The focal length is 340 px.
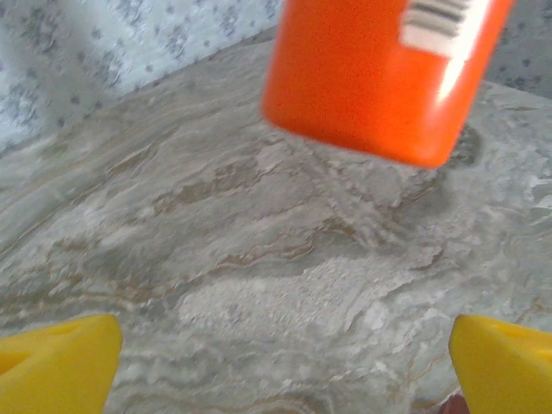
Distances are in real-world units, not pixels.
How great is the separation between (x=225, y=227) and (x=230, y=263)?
4.0 cm

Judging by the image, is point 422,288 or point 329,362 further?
point 422,288

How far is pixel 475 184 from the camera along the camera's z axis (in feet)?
1.17

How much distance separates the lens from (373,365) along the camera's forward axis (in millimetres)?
231

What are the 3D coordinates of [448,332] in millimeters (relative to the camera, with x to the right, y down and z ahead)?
(124, 92, 247)

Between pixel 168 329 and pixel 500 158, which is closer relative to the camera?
pixel 168 329

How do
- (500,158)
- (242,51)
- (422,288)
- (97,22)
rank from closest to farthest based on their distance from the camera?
(422,288), (500,158), (97,22), (242,51)

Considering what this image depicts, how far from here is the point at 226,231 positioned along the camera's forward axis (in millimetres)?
309

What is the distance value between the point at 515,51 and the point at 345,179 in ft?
1.33

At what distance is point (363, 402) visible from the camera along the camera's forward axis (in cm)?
21.5

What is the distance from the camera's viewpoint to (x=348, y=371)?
0.749 feet

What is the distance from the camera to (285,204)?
0.33 m

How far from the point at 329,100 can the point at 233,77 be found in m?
0.48

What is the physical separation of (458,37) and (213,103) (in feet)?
1.40

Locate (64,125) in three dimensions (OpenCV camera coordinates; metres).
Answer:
(-0.279, -0.106, 0.434)

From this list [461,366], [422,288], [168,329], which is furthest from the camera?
[422,288]

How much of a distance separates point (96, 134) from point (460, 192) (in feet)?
1.38

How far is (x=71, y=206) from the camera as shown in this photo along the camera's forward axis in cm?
32.7

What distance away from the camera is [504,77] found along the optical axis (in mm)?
552

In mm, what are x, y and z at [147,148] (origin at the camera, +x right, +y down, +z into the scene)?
(-154, -68, 390)

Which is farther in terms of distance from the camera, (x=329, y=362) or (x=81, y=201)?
(x=81, y=201)

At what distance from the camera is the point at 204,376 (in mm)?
225

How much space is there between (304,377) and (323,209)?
155mm
